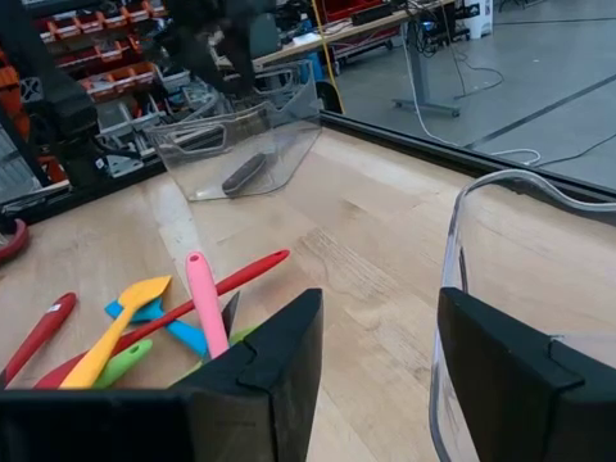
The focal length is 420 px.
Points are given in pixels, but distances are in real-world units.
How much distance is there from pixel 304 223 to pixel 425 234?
12.9cm

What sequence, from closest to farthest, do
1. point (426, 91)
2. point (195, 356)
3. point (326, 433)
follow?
1. point (326, 433)
2. point (195, 356)
3. point (426, 91)

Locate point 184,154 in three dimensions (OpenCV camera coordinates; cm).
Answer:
(-15.2, -9.5, 52.9)

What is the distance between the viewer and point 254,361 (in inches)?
2.62

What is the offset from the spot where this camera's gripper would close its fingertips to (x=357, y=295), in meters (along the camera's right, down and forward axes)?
(0.019, 0.030, 0.207)

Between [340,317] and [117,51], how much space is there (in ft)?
7.805

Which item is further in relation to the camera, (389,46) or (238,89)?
(389,46)

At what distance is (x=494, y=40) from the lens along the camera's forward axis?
460.0cm

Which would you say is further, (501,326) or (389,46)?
(389,46)

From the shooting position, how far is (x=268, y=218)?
462 mm

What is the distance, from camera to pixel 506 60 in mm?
3882

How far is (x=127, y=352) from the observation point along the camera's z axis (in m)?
0.310

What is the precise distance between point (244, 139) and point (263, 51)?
204.4cm

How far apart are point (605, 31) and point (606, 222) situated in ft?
16.028

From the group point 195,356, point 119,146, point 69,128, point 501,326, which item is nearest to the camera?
point 501,326

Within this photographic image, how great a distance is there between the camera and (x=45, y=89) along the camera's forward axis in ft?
1.925

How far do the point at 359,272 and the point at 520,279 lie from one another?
0.121 meters

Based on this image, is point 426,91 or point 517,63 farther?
point 517,63

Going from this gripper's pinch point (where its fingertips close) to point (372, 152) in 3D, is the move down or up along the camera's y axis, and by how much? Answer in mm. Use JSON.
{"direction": "up", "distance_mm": 124}

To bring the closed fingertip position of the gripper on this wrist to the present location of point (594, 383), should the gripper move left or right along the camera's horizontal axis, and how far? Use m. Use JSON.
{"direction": "right", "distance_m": 0.022}

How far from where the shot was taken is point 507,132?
2561 mm

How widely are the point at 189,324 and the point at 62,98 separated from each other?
1.446 feet

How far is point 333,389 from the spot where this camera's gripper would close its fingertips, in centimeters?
16.1

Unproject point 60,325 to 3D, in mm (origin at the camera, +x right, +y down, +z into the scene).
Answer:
(-224, 86, 392)

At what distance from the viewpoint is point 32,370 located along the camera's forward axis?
0.347 m

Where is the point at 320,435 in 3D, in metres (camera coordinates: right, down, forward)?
(0.007, 0.112, 0.226)

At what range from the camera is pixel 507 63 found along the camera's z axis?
3795 mm
